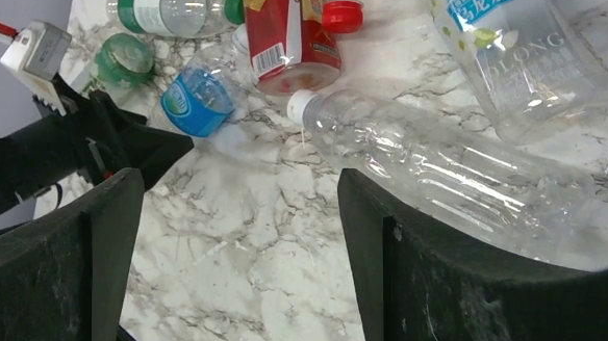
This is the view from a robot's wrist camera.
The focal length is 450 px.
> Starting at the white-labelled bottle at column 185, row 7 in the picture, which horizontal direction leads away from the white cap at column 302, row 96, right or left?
Left.
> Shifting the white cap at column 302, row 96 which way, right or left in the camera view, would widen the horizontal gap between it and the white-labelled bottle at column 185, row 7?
Right.
